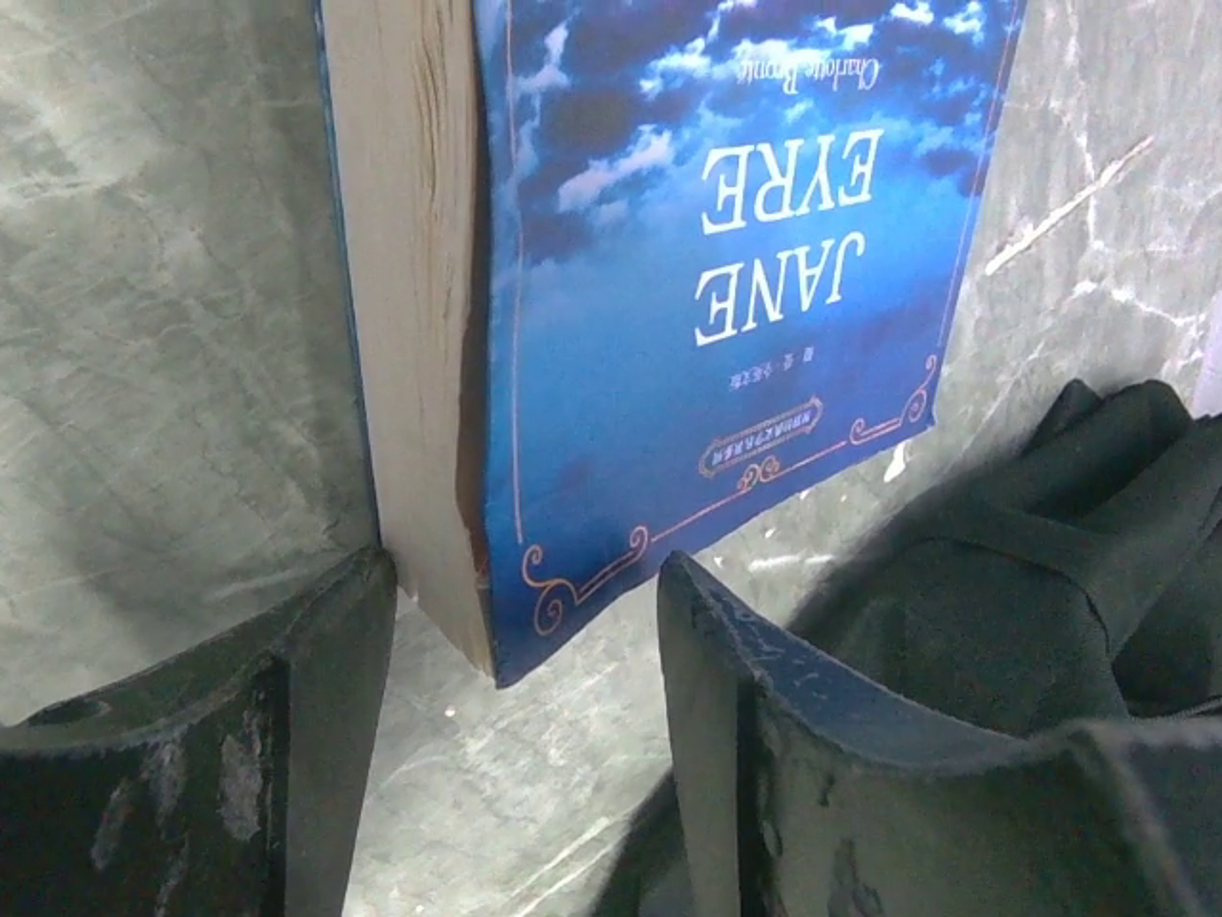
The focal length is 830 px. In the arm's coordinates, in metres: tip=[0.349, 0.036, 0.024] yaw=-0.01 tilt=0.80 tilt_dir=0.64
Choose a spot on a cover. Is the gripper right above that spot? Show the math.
Cover: at (741, 142)
Spot straight below the gripper: (523, 560)
Error right in the image: about 0.033 m
Error up in the image: about 0.070 m
Image right, in the arm's axes = (cos(yaw), sin(yaw)) = (cos(-0.01), sin(-0.01)) = (1.000, -0.010)
Image up, in the arm's axes = (-sin(yaw), cos(yaw)) = (0.010, 1.000)
Move = error right * image right + error up * image up = 0.033 * (1.000, -0.010) + 0.070 * (0.010, 1.000) = (0.034, 0.070) m
New position = tip + move = (0.349, 0.036) + (0.034, 0.070) = (0.383, 0.106) m
Distance to move = sqrt(0.034^2 + 0.070^2) = 0.078 m
Lined up (within 0.02 m)? 0.078 >= 0.02, so no
